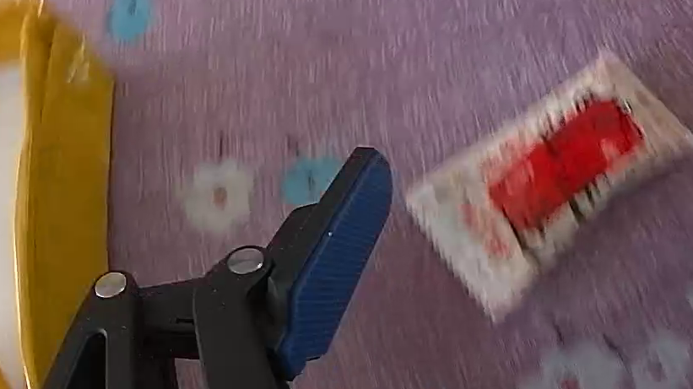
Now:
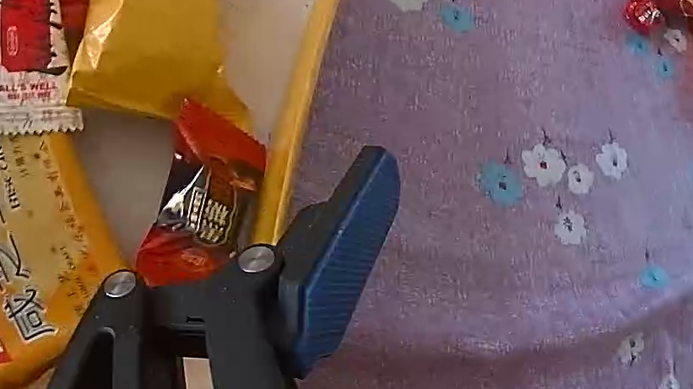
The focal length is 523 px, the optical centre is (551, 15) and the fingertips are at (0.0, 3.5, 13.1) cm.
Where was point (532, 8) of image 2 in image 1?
[457, 53]
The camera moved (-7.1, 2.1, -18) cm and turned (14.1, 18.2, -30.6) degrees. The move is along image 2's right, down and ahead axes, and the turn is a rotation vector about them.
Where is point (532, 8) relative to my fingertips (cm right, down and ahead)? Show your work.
Match in image 1: (457, 53)
Lens distortion: small
Without the rotation = (457, 53) rotated by (-14.1, -18.2, 30.6) degrees = (223, 83)
Parallax in x = 223 − 532 = -309 px
Pixels from centre = 223 − 551 = -328 px
Depth = (focal length × move right − pixels from centre × move ahead) / parallax = (523 × (-7.1) − (-328) × (-18)) / (-309) = (-3713.3 − 5904) / (-309) = -9617.3 / (-309) = 31.1 cm
Right of the camera = (x − centre x) × depth / focal length = (532 − 551) × 31.1 / 523 = -1.1 cm
Down from the camera = (y − centre y) × depth / focal length = (8 − 15) × 31.1 / 523 = -0.4 cm
Offset = (right, down, depth) − fingertips = (-1.1, -0.4, 31.1) − (0.0, 3.5, 13.1) = (-1.1, -3.9, 18.0) cm
Is that point where the fingertips would close? no
